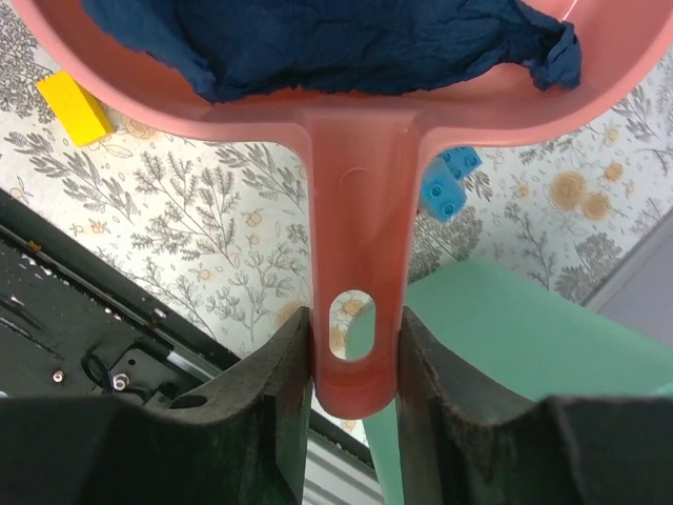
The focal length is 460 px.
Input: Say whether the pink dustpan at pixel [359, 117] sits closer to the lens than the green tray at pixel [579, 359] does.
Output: yes
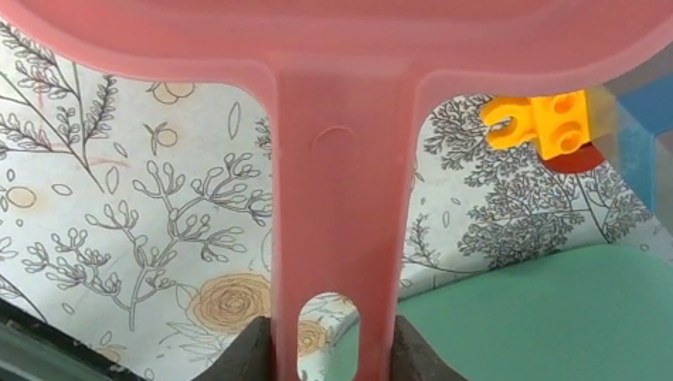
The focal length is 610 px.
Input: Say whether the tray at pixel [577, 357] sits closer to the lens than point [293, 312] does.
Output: no
